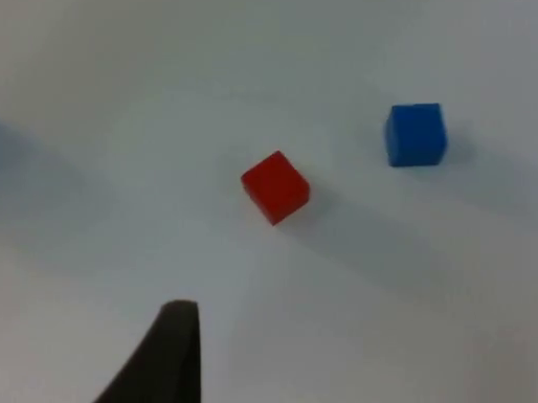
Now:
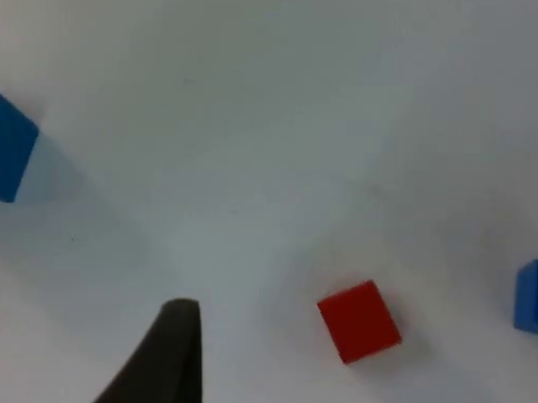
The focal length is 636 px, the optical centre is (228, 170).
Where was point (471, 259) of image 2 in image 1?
[351, 127]
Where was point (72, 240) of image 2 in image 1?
[29, 191]
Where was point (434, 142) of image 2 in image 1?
[305, 52]
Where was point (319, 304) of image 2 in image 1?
[242, 177]
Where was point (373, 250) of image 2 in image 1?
[277, 140]
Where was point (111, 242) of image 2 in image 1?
[63, 185]
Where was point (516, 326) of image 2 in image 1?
[393, 164]
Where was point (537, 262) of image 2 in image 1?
[393, 108]
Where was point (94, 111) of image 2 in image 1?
[25, 88]
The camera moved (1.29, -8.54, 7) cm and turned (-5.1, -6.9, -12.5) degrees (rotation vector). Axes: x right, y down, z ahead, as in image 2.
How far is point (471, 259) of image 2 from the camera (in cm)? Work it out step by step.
Match in image 1: (351, 127)
Lens distortion: small
Without the rotation = (351, 127) rotated by (5.1, 6.9, 12.5) degrees = (447, 105)
Shift in y = 105 - 259 = -154 px
Pixels from centre = 105 - 170 = -65 px
Depth = (focal length × move down - pixels from centre × move ahead) / shift = (636 × (-8.54) - (-65) × 7) / (-154) = (-5431.44 - (-455)) / (-154) = -4976.44 / (-154) = 32.3 cm
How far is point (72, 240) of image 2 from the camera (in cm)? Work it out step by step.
Match in image 1: (29, 191)
Lens distortion: small
Without the rotation = (29, 191) rotated by (5.1, 6.9, 12.5) degrees = (116, 101)
Shift in y = 101 - 240 = -139 px
Pixels from centre = 101 - 170 = -69 px
Depth = (focal length × move down - pixels from centre × move ahead) / shift = (636 × (-8.54) - (-69) × 7) / (-139) = (-5431.44 - (-483)) / (-139) = -4948.44 / (-139) = 35.6 cm
